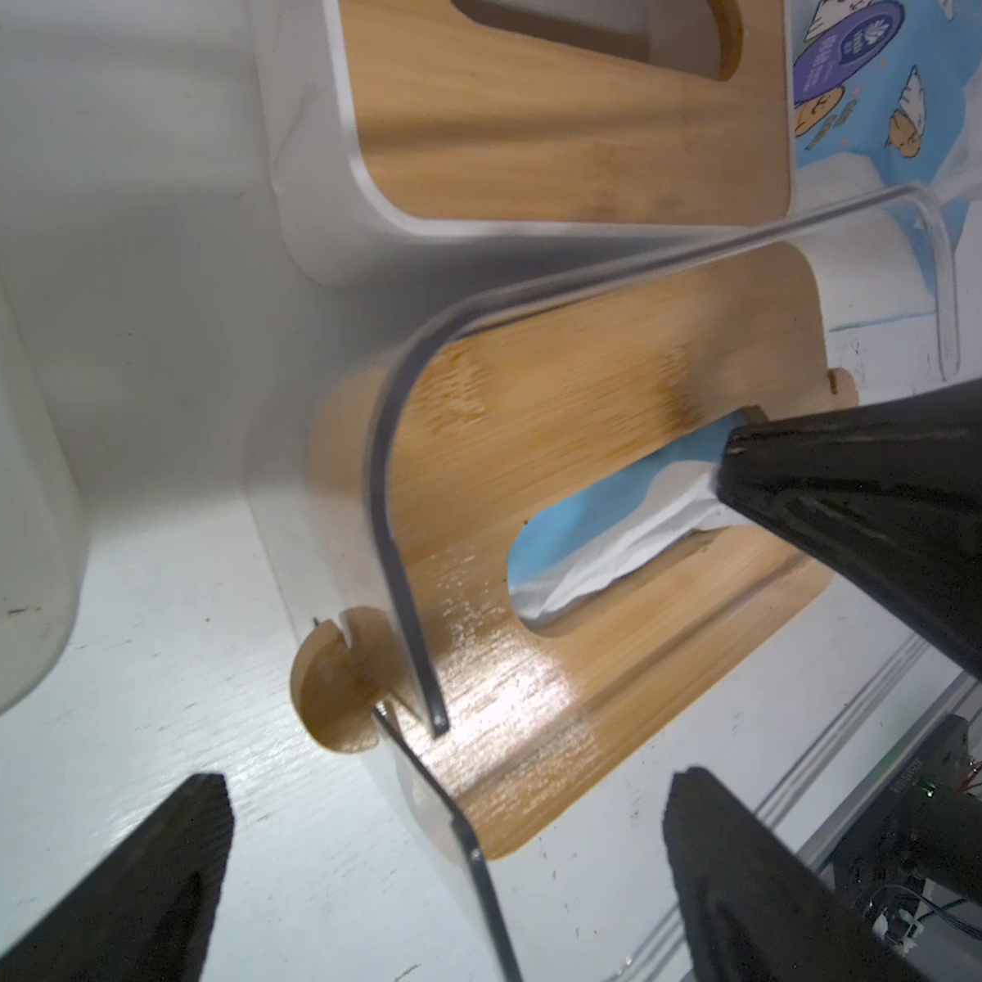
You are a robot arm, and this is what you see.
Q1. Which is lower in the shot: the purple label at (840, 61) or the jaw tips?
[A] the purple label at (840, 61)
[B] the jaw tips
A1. [B]

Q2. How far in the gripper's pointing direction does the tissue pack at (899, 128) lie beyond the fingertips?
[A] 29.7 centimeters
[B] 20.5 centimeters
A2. [B]

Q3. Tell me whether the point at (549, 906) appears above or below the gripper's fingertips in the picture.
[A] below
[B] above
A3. [A]

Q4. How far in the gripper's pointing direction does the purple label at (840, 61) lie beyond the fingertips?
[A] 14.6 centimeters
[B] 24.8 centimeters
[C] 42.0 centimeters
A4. [B]

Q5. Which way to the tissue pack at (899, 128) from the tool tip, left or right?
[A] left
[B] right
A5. [B]

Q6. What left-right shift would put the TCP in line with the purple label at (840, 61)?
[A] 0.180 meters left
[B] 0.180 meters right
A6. [B]

